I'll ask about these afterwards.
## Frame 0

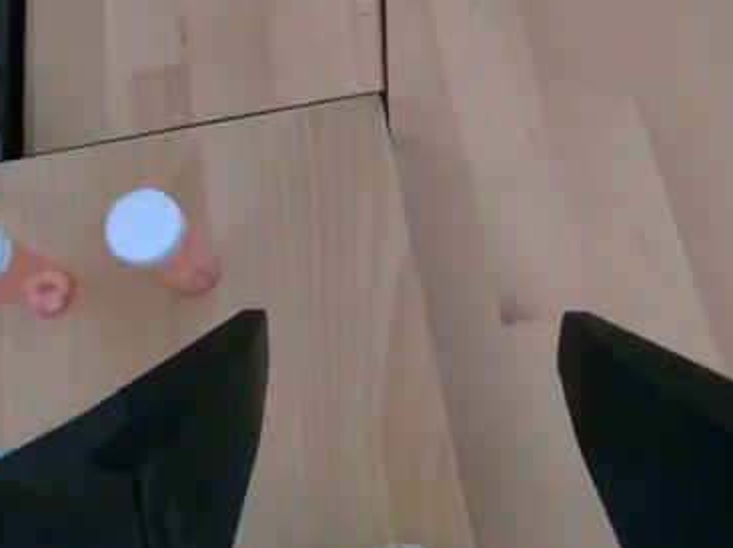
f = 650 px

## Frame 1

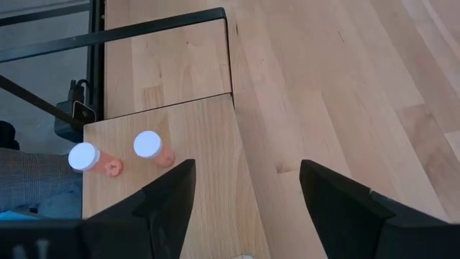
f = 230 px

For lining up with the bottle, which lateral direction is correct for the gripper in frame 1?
Left
